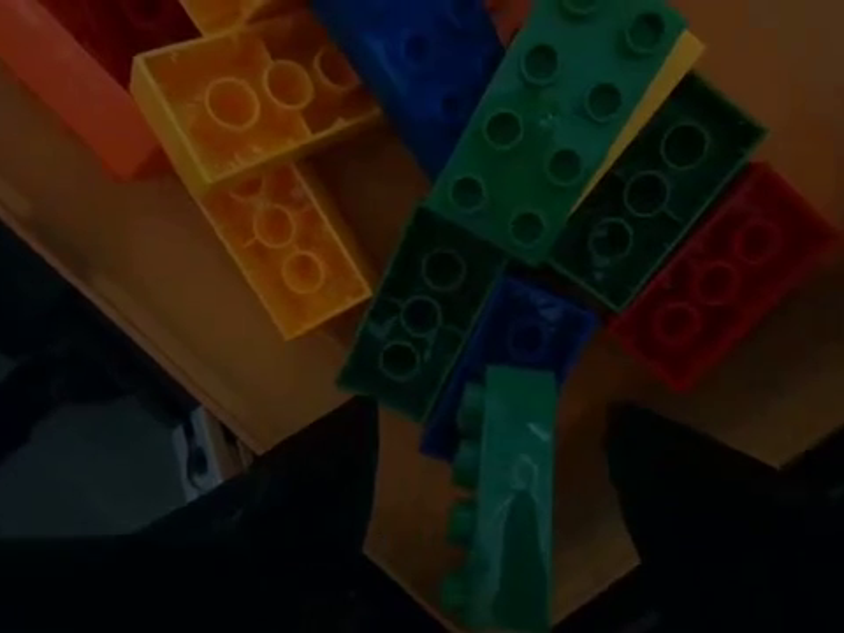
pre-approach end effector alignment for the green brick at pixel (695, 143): right by 60 millimetres, then up by 46 millimetres
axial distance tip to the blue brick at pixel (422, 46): 55 millimetres
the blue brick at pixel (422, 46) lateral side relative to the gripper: left
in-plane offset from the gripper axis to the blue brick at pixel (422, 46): left by 16 millimetres, then up by 69 millimetres
